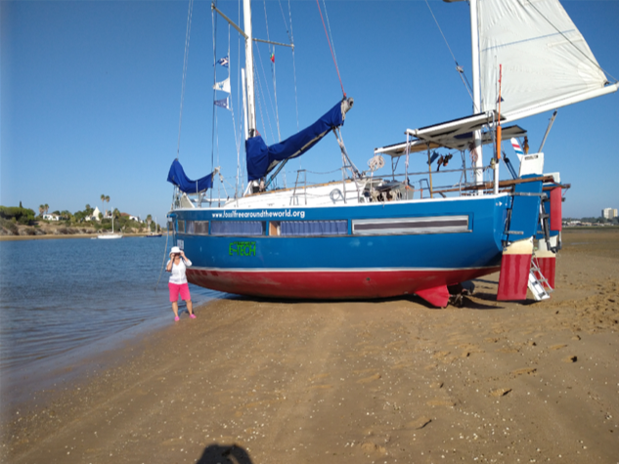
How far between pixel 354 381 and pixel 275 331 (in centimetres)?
298

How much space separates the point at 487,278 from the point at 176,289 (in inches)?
458

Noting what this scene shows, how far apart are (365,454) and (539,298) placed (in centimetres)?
696

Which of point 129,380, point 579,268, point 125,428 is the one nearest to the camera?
point 125,428

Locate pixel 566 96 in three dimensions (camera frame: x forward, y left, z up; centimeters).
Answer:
(901, -651, 344)

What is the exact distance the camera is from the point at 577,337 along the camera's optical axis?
550 centimetres

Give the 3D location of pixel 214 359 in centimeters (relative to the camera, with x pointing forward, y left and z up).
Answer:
(583, 155, -209)

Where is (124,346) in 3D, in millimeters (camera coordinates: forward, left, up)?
(7351, 3799, -2352)

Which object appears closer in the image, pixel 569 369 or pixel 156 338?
pixel 569 369

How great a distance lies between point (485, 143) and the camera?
1163 centimetres

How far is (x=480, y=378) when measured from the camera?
4.33 m

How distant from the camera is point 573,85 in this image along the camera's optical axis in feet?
29.4

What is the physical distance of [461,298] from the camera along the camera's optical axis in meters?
8.95

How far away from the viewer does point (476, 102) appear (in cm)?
1182

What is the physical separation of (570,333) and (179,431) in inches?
233

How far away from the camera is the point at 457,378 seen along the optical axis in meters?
4.39

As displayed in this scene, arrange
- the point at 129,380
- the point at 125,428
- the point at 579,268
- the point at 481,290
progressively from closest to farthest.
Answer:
the point at 125,428
the point at 129,380
the point at 481,290
the point at 579,268

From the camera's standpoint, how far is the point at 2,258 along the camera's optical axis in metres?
33.7

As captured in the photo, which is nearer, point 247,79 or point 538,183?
point 538,183

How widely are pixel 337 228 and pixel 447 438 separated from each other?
5935 millimetres

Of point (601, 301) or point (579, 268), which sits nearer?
point (601, 301)

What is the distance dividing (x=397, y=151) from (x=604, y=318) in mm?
6778

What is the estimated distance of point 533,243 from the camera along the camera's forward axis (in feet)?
28.3
